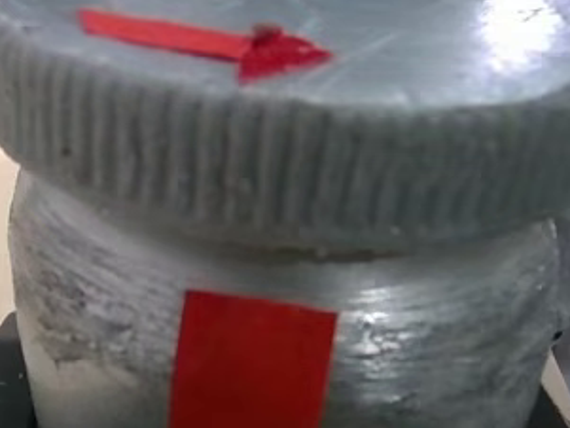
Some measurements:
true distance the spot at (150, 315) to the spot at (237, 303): 0.6 centimeters
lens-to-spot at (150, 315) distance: 5.2 centimeters
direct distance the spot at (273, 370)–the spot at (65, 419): 1.8 centimeters
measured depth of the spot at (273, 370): 5.3 centimeters
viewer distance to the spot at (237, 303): 5.2 centimeters
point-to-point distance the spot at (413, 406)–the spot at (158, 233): 2.2 centimeters
